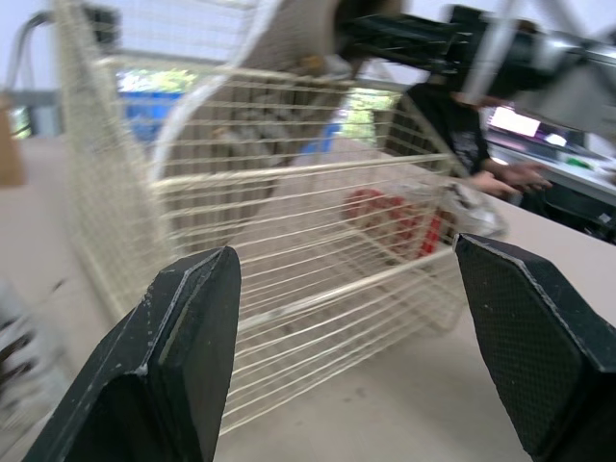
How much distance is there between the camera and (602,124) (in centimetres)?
24.5

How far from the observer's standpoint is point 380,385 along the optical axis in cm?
26.9

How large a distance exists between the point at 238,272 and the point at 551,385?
68 mm

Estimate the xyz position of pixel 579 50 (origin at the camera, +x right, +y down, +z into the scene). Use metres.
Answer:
(0.169, -0.112, 0.239)

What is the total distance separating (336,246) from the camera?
1.401 ft

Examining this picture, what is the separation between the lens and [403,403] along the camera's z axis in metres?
0.258

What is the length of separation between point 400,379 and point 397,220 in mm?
174

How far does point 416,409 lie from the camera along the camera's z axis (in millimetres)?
255

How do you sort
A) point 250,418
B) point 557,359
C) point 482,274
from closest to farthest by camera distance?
1. point 557,359
2. point 482,274
3. point 250,418

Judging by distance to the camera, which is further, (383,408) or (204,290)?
(383,408)

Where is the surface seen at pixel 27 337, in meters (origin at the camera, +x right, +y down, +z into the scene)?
(-0.129, 0.049, 0.174)

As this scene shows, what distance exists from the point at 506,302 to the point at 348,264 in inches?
12.69

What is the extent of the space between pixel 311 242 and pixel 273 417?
0.219 m

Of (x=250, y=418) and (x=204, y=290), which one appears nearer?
(x=204, y=290)

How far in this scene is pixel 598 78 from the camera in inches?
9.40

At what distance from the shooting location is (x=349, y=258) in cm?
40.8

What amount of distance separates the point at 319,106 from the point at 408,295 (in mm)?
196

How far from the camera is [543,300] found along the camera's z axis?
0.214 feet

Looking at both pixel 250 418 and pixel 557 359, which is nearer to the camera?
pixel 557 359

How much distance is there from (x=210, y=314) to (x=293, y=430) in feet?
0.615

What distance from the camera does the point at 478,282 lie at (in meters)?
0.088

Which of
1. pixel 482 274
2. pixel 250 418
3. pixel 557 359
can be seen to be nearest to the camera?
pixel 557 359

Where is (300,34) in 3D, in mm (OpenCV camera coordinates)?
(-6, -124, 242)
